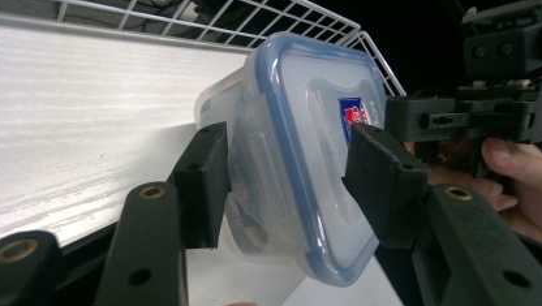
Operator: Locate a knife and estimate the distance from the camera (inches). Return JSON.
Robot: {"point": null, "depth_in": null}
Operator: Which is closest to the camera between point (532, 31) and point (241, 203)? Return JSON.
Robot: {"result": "point (241, 203)"}
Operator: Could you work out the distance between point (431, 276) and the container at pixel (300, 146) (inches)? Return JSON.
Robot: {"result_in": 2.0}
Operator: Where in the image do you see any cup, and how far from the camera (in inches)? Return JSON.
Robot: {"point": null, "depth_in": null}
